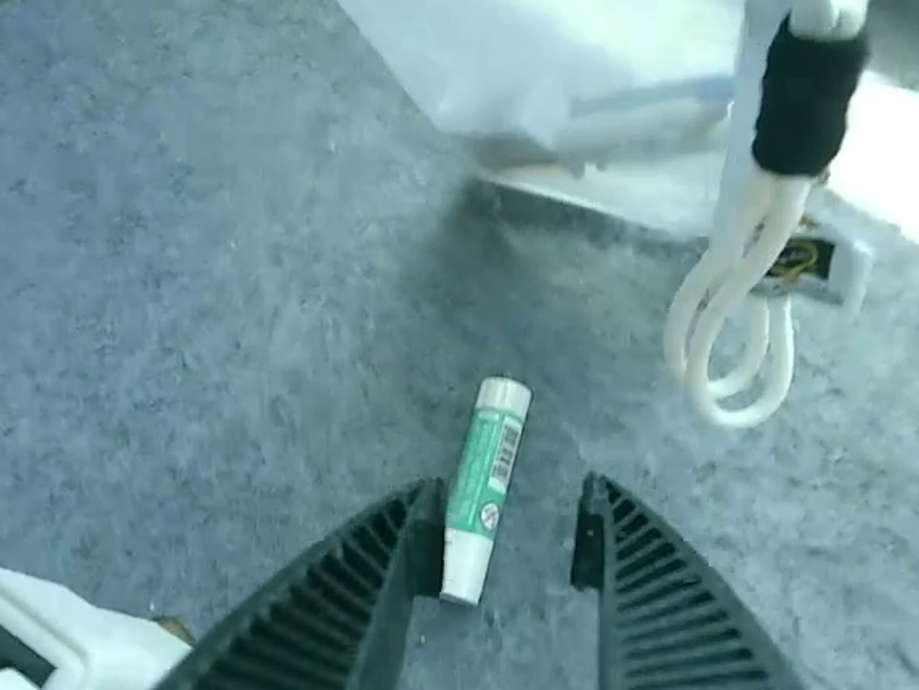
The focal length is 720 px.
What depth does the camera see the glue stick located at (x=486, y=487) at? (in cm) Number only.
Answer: 25.4
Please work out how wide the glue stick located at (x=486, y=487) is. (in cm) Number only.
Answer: 1.9
